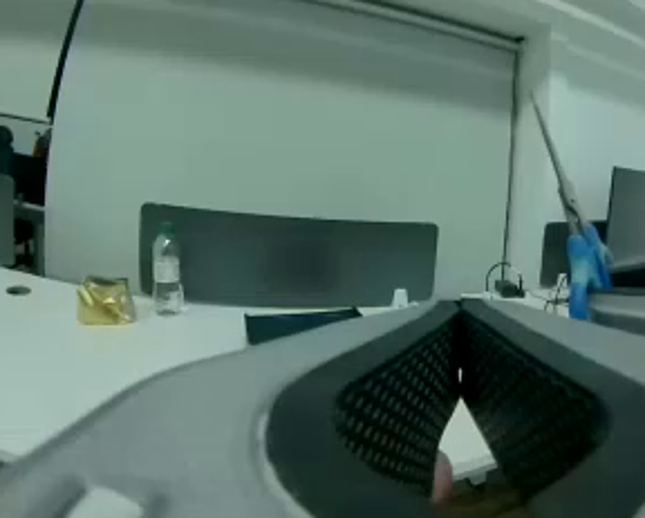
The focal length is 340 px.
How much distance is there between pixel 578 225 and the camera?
138 millimetres

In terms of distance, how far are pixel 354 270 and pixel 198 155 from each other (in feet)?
2.11

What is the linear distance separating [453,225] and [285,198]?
63.9 centimetres

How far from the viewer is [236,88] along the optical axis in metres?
1.11

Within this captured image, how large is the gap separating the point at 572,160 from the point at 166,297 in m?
1.45

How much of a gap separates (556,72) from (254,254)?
1250 mm

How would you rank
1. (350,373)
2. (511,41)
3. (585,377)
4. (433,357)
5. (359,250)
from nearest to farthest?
(585,377) < (350,373) < (433,357) < (359,250) < (511,41)

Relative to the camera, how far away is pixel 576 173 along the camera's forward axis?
108.4cm

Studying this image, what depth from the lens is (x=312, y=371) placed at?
0.08 m

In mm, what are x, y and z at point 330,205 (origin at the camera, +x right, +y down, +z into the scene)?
(23, -184, 1223)

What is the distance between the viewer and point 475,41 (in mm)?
1089

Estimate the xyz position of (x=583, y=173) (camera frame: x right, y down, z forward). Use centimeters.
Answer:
(105.6, -29.3, 108.7)

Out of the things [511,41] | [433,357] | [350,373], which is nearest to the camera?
[350,373]

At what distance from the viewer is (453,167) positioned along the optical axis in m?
1.22

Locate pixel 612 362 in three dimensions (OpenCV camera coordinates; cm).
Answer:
(6.0, 2.9, 6.0)

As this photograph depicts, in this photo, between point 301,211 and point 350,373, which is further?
point 301,211

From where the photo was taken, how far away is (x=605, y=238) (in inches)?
32.50

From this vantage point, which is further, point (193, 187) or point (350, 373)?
point (193, 187)

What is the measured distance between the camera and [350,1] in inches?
40.16

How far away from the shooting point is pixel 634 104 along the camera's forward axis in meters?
1.02

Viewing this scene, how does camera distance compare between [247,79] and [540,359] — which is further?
[247,79]

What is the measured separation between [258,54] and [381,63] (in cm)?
44.8

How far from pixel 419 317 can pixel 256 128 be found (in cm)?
116.3
